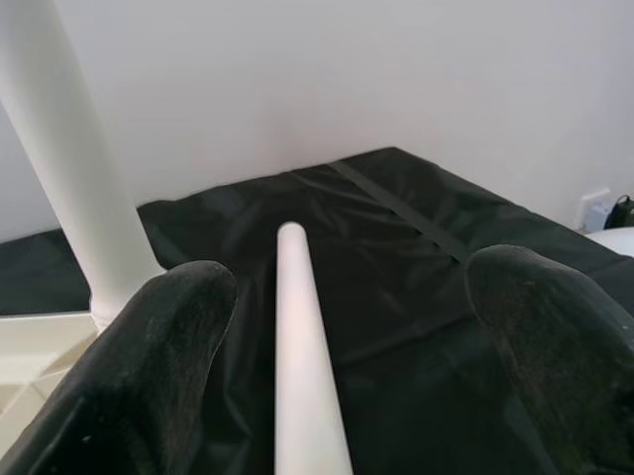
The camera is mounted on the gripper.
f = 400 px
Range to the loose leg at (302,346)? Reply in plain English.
It's roughly 20.4 centimetres from the lens.

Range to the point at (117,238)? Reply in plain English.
It's roughly 19.1 centimetres from the lens.

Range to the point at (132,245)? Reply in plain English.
It's roughly 19.8 centimetres from the lens.

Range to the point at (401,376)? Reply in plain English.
It's roughly 20.8 centimetres from the lens.

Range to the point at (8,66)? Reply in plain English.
It's roughly 15.5 centimetres from the lens.

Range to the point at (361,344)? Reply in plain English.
It's roughly 23.2 centimetres from the lens.

